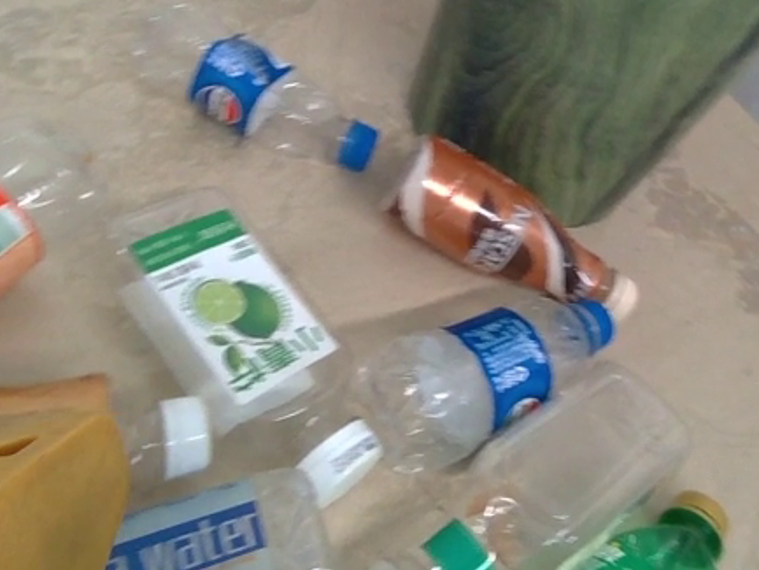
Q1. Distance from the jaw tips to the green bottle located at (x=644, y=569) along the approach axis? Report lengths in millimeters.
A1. approx. 127 mm

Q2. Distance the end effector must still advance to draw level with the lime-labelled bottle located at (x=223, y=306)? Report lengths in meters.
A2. approx. 0.180 m

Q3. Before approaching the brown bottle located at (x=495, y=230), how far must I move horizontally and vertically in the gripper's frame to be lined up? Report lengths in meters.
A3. 0.022 m right, 0.122 m down

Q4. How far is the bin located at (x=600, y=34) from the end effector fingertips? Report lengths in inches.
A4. approx. 11.9 in

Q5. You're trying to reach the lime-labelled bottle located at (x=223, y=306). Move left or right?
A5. left

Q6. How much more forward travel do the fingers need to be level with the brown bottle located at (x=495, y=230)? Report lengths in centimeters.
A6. approx. 27.0 cm

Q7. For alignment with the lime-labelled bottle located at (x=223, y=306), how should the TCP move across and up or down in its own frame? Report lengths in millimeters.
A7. 104 mm left, 109 mm down

